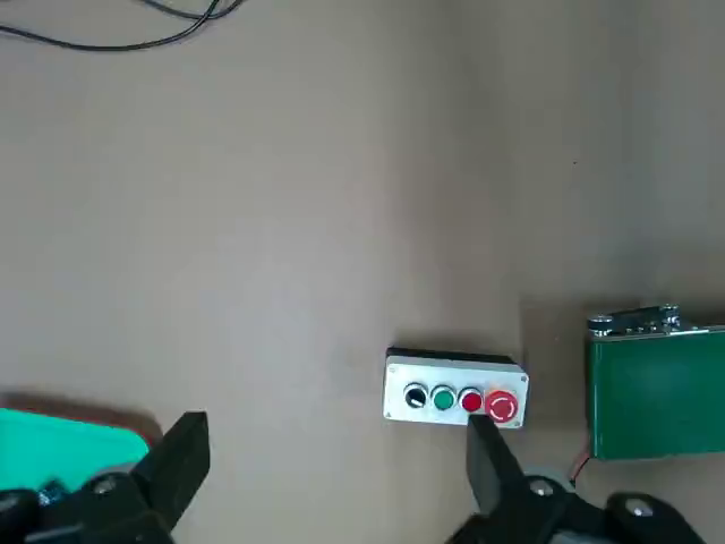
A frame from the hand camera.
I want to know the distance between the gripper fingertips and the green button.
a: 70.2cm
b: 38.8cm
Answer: b
